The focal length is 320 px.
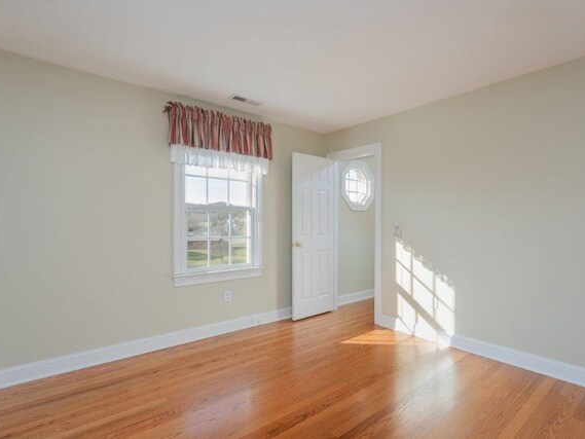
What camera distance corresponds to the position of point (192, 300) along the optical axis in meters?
3.36

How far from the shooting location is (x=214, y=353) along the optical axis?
3037mm

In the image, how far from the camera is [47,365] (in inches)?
103

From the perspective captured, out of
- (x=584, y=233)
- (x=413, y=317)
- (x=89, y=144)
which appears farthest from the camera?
(x=413, y=317)

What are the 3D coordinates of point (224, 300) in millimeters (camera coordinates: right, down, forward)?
(-753, 906, 3592)

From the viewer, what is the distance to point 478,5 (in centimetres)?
186

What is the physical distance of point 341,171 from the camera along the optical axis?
5017 millimetres

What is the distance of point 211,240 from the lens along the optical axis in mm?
3525

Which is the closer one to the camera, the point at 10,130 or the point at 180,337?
the point at 10,130

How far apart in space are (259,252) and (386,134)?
81.6 inches

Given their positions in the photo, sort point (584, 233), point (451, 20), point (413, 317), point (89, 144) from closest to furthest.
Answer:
point (451, 20) → point (584, 233) → point (89, 144) → point (413, 317)

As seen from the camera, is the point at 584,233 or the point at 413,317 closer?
the point at 584,233

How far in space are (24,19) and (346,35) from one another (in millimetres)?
2069

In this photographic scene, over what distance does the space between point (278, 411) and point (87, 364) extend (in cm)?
178

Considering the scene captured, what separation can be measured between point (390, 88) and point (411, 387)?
8.43ft

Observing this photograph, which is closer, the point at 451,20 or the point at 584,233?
the point at 451,20

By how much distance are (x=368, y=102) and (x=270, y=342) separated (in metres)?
2.70

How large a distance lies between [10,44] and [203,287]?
2504 mm

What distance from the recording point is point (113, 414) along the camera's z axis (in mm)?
2090

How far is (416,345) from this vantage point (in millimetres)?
3157

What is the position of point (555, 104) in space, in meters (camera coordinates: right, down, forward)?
(2.11, -0.92, 2.51)

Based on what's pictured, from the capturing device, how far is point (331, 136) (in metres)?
4.51

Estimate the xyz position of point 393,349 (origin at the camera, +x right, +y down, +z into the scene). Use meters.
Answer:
(0.98, 1.26, 3.09)
